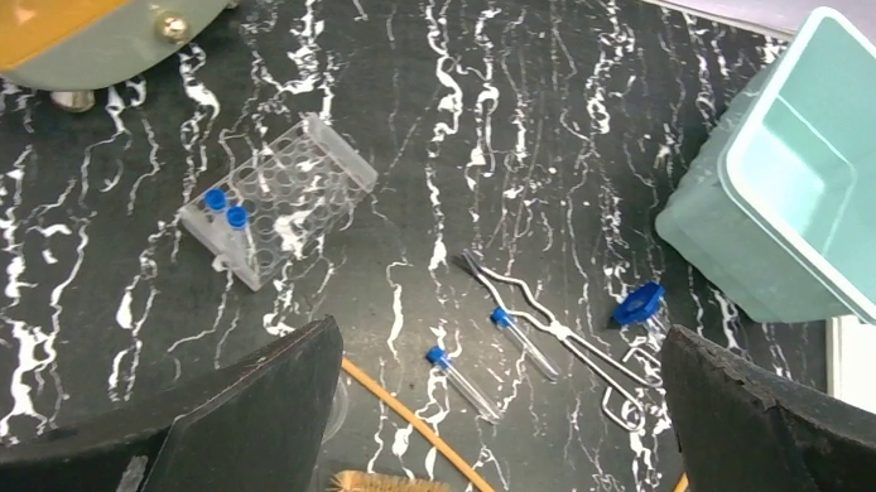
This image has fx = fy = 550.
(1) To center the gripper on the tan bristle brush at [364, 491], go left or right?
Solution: left
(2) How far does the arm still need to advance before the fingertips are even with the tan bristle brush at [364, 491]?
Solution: 4.4 cm
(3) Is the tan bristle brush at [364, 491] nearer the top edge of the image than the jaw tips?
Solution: no
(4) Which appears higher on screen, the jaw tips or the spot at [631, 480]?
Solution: the jaw tips
